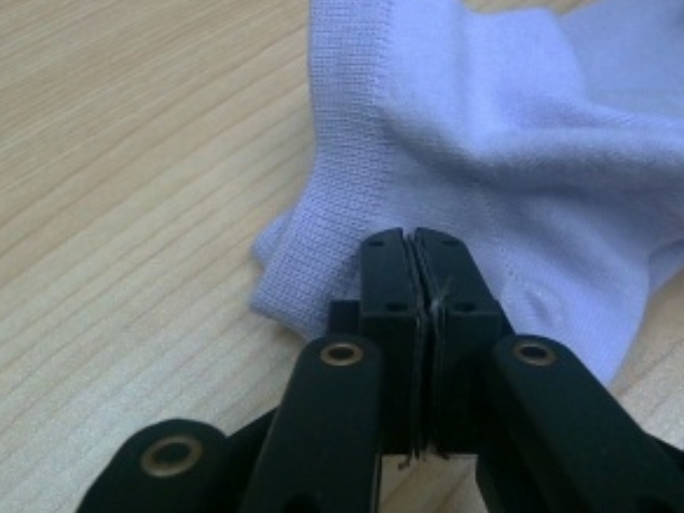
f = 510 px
Give the 3D distance separating point (525, 73) and point (420, 33). Measure in cm. No need to be exact. -> 3 centimeters
What is the depth value of point (141, 434), in cm? No need to be exact. -> 6 centimeters
I'm trying to figure out how much farther back point (57, 134) is than point (668, 261). Any idea, in cm? No need to be exact. -> 4 centimeters
